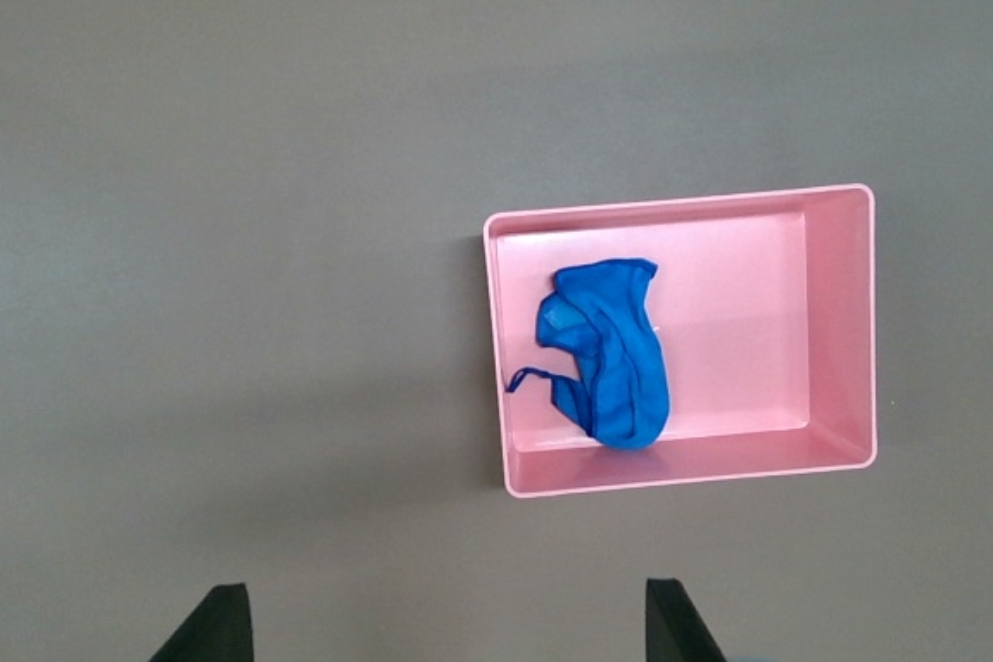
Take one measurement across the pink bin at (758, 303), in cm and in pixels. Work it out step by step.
Real size ~ 33.9 cm
Opposite edges: (496, 356), (872, 323)
Apparent size = sqrt((872 - 496)**2 + (356 - 323)**2) = 377 px
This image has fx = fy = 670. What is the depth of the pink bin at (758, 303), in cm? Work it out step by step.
Depth = focal length * real size / apparent size = 670 * 33.9 / 377 = 60.2 cm
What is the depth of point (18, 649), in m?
0.70
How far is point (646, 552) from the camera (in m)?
0.69
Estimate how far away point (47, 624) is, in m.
0.69
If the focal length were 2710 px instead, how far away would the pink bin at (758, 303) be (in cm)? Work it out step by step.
Depth = focal length * real size / apparent size = 2710 * 33.9 / 377 = 243.7 cm
